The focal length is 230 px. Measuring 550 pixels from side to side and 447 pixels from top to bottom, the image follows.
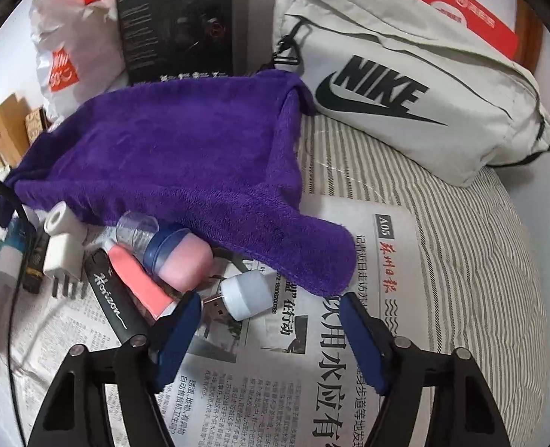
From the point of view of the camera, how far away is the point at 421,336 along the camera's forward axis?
111 mm

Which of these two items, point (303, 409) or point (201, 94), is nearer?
point (303, 409)

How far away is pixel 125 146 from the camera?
0.208m

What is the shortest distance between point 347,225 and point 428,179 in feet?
0.454

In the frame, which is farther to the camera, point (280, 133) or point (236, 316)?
point (280, 133)

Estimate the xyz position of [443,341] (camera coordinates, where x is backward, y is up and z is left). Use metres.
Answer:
(-0.109, -0.078, -0.115)

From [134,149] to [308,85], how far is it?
206 millimetres

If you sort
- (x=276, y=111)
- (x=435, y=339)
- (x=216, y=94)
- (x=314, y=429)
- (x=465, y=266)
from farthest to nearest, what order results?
(x=216, y=94) > (x=276, y=111) > (x=465, y=266) > (x=435, y=339) > (x=314, y=429)

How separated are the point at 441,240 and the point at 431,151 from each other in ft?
0.330

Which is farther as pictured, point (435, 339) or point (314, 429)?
point (435, 339)

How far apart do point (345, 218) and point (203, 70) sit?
13.15 inches

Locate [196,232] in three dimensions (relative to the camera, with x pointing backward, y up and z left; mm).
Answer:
(-137, -5, 49)

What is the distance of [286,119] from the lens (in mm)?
184

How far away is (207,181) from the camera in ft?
0.573

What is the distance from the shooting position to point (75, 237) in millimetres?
126

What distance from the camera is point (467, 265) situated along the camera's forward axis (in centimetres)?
14.6

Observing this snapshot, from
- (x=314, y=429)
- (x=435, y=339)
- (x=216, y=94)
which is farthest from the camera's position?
(x=216, y=94)

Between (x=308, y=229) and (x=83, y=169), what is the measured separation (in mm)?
251

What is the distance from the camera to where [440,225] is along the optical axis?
0.559ft

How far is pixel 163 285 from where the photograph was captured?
0.124 metres

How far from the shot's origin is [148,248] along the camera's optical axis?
0.397 ft

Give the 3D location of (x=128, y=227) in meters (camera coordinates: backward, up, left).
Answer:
(-0.127, -0.001, 0.094)

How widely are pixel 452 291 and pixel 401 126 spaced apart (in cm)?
16.5
